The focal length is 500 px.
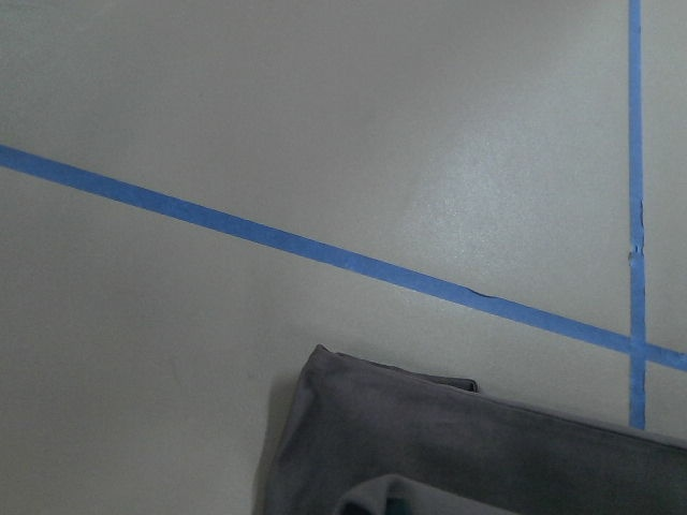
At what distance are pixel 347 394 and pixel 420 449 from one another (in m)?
0.041

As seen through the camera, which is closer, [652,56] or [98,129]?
[98,129]

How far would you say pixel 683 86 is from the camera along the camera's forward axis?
353 mm

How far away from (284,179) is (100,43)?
0.394 feet

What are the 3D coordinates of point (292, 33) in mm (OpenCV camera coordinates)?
(-30, -131, 289)

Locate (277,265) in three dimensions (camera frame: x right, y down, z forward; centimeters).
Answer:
(-3.2, 0.2, 24.2)

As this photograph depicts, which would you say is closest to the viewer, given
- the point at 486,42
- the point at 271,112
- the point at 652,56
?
the point at 271,112

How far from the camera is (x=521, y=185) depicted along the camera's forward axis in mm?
292

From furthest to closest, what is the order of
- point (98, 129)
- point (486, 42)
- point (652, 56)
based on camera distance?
point (652, 56)
point (486, 42)
point (98, 129)

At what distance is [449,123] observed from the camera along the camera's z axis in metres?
0.294

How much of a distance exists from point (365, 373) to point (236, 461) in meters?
0.067

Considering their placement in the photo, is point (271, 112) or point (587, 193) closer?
point (271, 112)

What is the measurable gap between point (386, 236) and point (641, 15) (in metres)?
0.281

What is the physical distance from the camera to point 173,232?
23.6 centimetres

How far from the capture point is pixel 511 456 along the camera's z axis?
9.24 inches

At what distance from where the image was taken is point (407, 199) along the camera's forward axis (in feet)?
0.890

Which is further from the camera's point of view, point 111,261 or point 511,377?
point 511,377

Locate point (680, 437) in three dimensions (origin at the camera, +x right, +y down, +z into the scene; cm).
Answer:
(17.8, 9.4, 26.3)

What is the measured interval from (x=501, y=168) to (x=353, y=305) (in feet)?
0.411

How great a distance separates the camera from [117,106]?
0.250 metres

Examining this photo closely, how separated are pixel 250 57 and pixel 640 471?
0.975 ft

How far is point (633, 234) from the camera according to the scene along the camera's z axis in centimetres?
30.0

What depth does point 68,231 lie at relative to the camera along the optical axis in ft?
0.740
